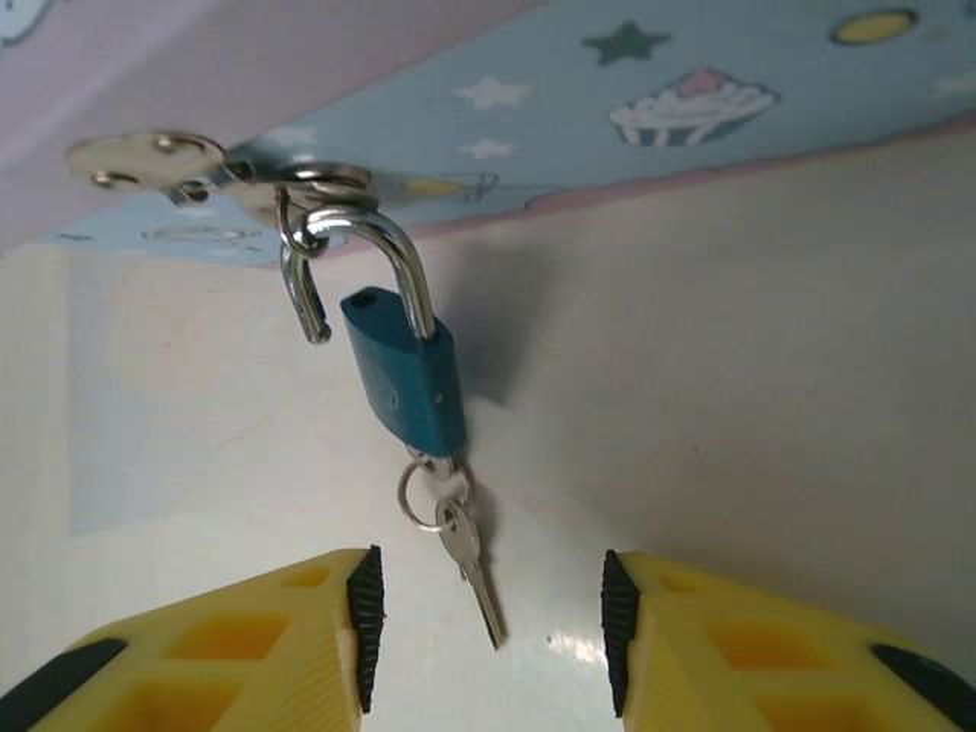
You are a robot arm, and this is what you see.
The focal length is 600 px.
From the padlock at (409, 374), is the gripper toward the left or right edge of the image?
Right
With fingertips that can travel 2 inches in a straight line, would the gripper fail to reach the key at (475, 572)?
No
Please state whether the key at (475, 572) is down or up from the padlock at (409, 374) in the image frame.
Down
